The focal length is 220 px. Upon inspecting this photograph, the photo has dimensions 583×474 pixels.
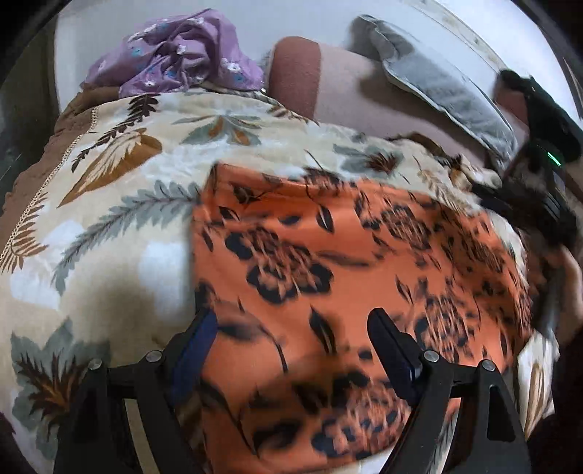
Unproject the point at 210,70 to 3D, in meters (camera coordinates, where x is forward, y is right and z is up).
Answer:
(0.314, -0.157, 0.355)

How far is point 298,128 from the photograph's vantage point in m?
0.364

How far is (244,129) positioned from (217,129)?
1.76 inches

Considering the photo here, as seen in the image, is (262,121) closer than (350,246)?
No

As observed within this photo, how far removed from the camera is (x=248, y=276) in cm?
14.1

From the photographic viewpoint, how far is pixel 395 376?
0.239ft

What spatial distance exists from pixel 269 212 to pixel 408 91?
47.4 centimetres

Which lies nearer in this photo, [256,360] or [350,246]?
[256,360]

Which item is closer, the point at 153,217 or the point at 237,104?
the point at 153,217

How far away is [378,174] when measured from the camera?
13.03 inches

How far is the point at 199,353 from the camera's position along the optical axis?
0.083m

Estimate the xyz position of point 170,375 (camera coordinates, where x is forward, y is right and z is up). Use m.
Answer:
(0.061, -0.042, -0.044)

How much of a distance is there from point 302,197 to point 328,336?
131 mm

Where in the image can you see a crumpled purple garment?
(175, 51)

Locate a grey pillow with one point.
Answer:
(437, 84)

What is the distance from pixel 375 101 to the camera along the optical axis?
1.314ft

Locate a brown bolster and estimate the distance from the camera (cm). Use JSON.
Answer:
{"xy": [328, 94], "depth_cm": 39.2}

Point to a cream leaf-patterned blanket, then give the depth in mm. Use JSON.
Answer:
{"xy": [120, 204], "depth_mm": 185}

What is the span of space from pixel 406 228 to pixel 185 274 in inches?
9.39

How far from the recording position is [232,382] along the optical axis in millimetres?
96

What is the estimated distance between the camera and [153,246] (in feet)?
0.555
